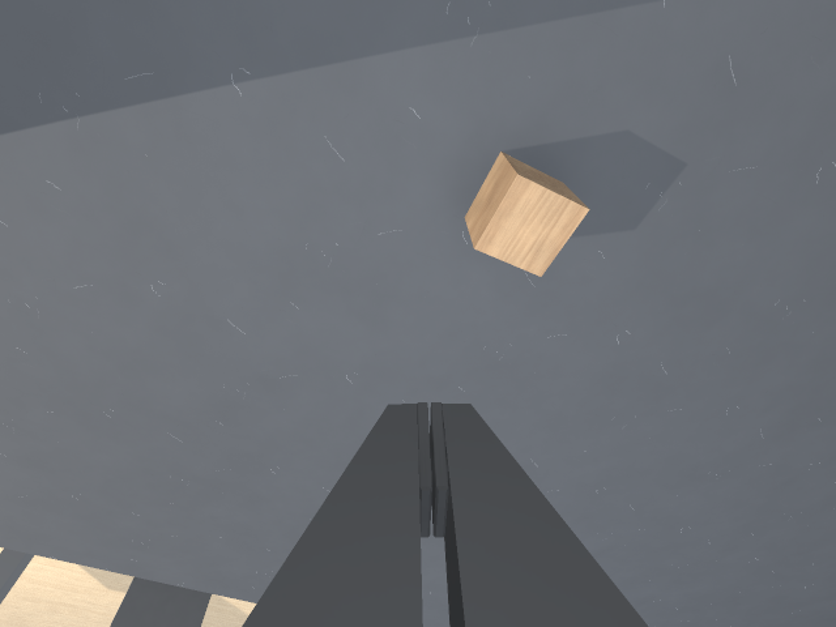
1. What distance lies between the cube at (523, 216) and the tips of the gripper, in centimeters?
Around 19.5 centimeters, I'd say.
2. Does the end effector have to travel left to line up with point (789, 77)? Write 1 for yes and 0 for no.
0
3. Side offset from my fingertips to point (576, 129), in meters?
0.110 meters to the right or so.
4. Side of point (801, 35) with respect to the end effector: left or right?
Right, that's it.
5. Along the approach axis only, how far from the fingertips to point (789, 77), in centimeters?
Point (789, 77) is 23.6 centimeters ahead.
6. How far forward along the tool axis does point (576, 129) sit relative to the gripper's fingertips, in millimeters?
Looks like 235 millimeters.
